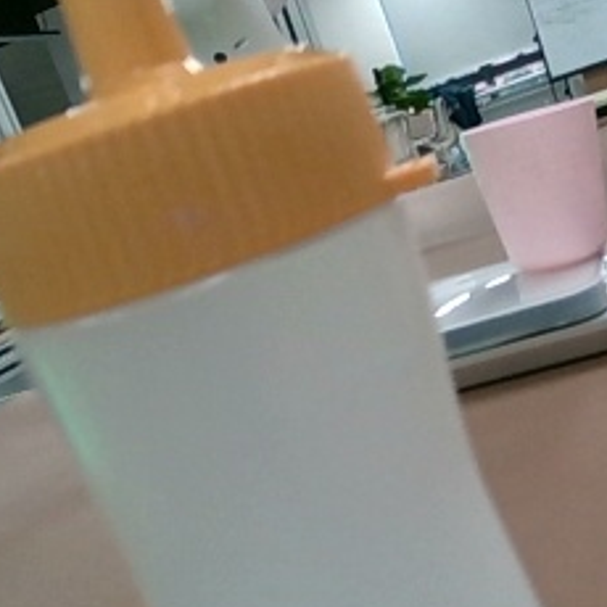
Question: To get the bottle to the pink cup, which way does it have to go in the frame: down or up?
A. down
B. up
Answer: B. up

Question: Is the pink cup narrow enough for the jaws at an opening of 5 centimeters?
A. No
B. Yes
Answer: A. No

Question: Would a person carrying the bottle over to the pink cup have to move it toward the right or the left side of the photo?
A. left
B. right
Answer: B. right

